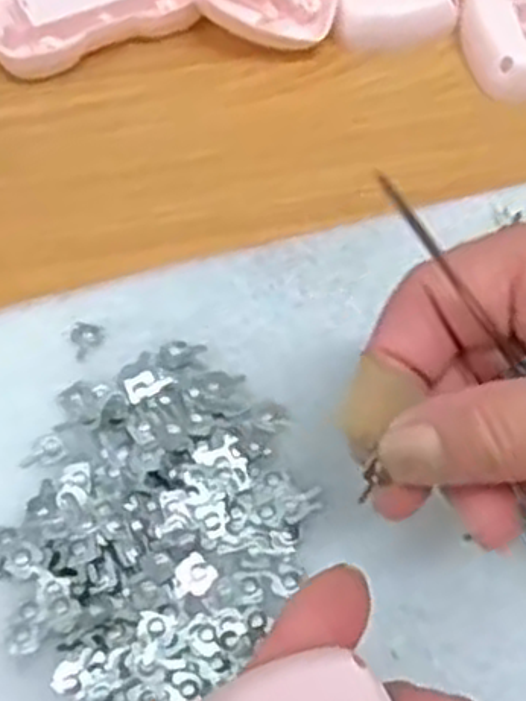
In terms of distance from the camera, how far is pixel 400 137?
39.3cm

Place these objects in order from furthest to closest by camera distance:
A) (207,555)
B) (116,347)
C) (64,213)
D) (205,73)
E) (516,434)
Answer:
(205,73)
(64,213)
(116,347)
(207,555)
(516,434)

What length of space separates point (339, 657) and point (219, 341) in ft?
0.438

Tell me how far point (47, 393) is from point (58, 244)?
65 millimetres

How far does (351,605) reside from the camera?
0.256m

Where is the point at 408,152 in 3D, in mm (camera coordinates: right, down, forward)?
(54, -73, 388)

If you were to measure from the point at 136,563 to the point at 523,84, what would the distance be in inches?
9.42

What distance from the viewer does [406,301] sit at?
25.2 centimetres

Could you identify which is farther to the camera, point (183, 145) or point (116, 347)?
point (183, 145)

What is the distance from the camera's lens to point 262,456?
31.5 centimetres

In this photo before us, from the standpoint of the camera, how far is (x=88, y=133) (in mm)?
391

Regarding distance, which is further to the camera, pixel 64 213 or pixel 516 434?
pixel 64 213

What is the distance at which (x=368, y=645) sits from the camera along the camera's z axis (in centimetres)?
29.2

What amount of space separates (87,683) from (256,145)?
206mm

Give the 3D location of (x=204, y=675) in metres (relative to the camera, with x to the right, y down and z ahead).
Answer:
(-0.016, 0.091, 0.282)

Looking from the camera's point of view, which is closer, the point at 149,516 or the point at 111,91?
the point at 149,516

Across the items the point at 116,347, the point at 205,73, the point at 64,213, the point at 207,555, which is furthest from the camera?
the point at 205,73

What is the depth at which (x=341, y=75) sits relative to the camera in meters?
0.410

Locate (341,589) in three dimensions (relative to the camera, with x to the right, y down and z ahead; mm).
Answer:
(20, 61, 259)

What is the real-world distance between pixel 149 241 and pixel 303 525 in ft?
0.390

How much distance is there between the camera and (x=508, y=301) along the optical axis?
24.3 centimetres

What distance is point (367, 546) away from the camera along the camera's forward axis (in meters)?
0.304

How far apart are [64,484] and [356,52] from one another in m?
0.214
